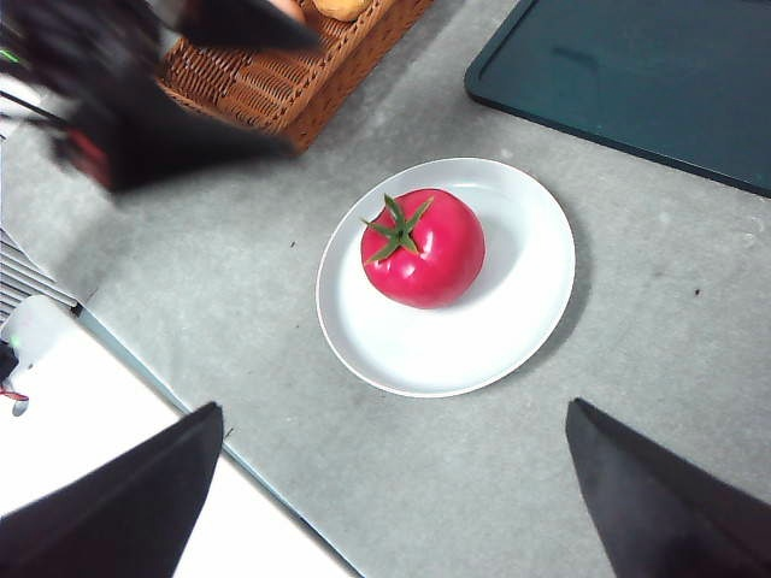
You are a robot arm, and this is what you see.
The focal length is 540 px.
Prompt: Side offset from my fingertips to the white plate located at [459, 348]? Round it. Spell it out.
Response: Right four centimetres.

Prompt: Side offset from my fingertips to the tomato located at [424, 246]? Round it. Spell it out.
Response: Right two centimetres.

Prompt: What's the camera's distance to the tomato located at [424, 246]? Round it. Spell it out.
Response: Thirty-three centimetres.

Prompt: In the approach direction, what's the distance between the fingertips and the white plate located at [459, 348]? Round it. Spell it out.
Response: Twenty-two centimetres.

